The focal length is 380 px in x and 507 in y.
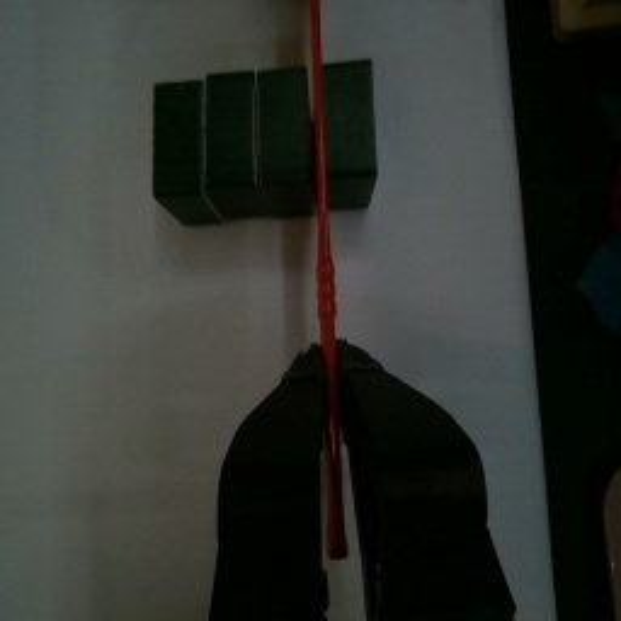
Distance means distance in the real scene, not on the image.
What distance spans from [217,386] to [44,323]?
86mm

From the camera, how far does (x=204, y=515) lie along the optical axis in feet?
0.558

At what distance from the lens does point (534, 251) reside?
0.169 m

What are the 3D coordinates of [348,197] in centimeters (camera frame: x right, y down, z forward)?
(1.5, -3.6, 16.0)

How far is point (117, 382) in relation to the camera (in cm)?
17.5

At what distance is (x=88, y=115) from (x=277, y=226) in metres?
0.102

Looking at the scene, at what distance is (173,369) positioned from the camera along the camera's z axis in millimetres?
174

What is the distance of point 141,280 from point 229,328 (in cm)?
4.5

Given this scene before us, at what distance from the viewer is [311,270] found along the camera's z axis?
0.174 meters

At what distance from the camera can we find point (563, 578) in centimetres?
16.2

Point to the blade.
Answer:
(323, 197)

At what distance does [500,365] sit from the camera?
0.550 feet

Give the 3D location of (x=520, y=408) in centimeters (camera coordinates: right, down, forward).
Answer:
(9.2, 3.2, 16.6)

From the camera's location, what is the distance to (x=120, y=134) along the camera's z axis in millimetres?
181

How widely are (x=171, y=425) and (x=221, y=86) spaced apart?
0.112m
